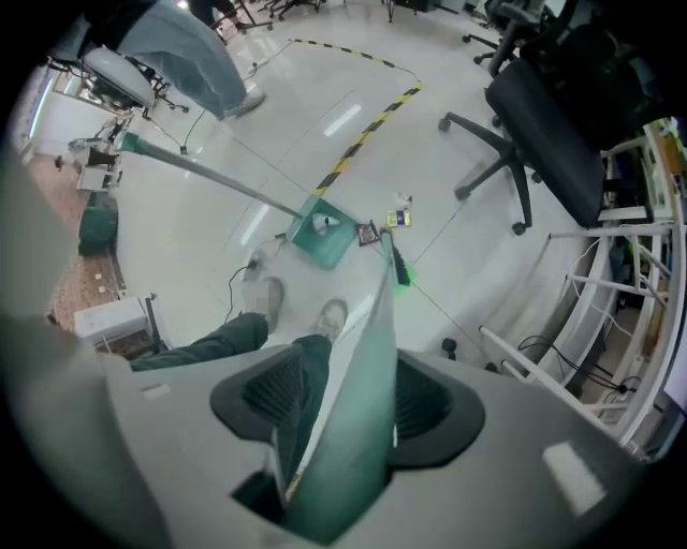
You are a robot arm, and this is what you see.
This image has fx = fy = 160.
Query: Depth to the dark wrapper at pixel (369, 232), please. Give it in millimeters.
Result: 674 mm.
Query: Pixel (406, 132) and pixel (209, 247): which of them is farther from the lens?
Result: Pixel (209, 247).
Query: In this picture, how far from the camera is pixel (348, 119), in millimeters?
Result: 628 mm.
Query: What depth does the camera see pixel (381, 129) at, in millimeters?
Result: 618 mm.
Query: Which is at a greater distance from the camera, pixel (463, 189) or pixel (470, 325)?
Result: Pixel (470, 325).
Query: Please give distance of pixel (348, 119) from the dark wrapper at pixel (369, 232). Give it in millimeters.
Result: 593 mm.
